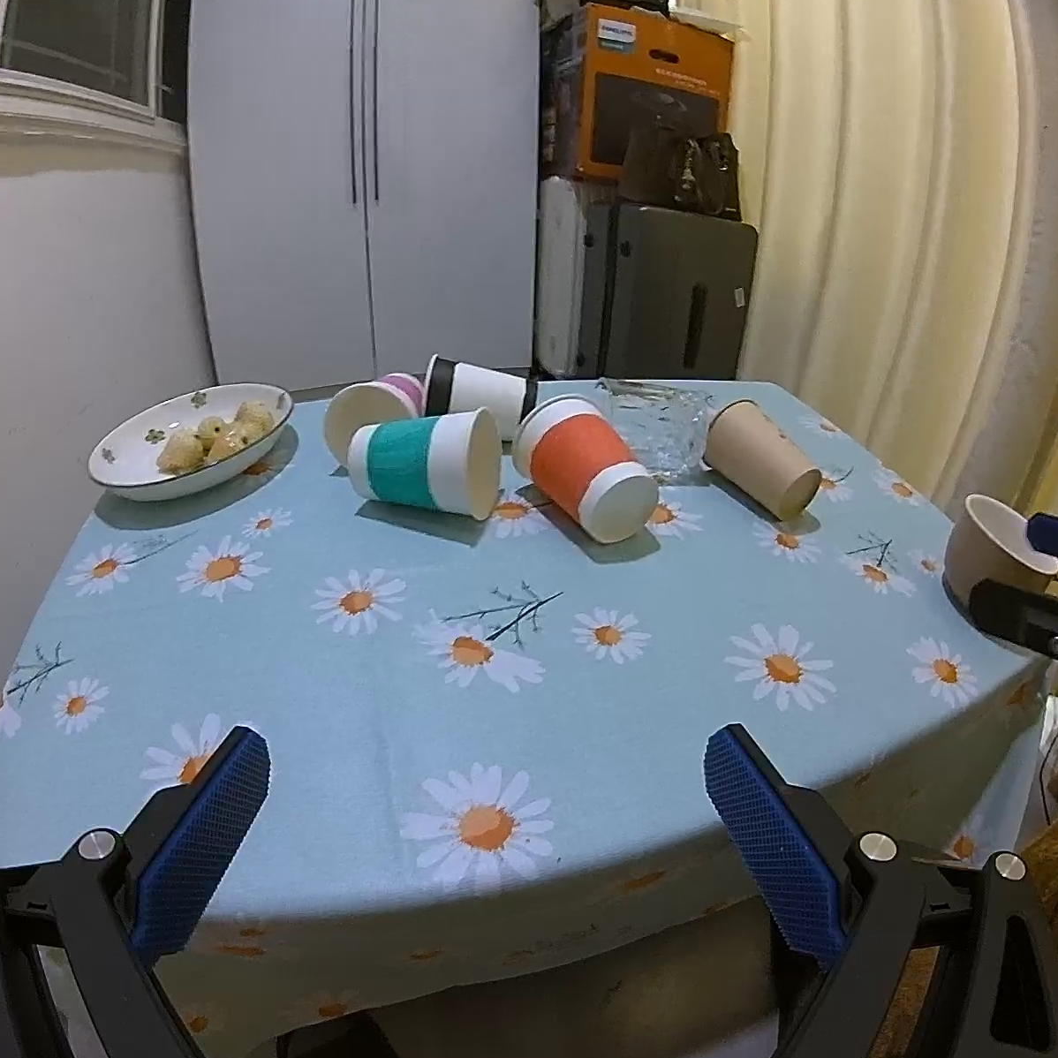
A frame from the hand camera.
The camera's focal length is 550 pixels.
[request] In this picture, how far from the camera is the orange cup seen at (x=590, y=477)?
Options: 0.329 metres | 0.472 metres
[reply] 0.329 metres
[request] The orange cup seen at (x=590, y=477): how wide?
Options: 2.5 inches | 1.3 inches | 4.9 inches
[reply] 2.5 inches
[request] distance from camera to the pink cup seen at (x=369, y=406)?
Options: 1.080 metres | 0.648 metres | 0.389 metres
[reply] 0.389 metres
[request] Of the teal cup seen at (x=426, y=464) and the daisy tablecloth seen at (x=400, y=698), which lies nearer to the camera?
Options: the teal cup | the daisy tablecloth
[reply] the daisy tablecloth
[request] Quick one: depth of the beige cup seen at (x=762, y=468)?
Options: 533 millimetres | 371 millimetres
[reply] 371 millimetres
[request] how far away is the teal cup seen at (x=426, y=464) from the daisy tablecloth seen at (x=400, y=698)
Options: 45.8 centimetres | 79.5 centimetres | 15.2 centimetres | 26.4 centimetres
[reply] 15.2 centimetres
